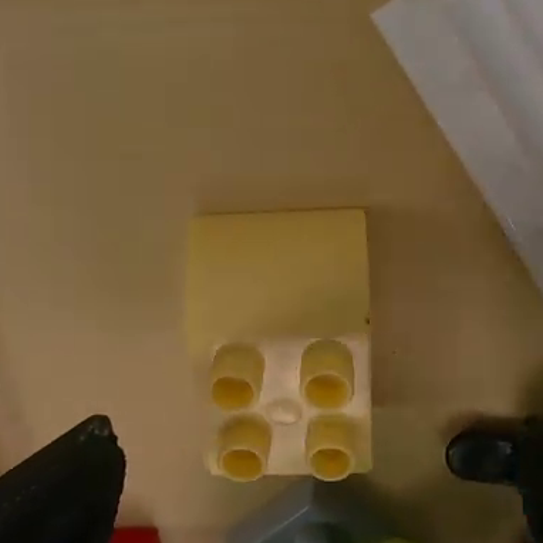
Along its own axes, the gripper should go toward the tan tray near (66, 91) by 45 millimetres to the left and 54 millimetres up.
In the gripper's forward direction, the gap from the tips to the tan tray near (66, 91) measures 32 millimetres.
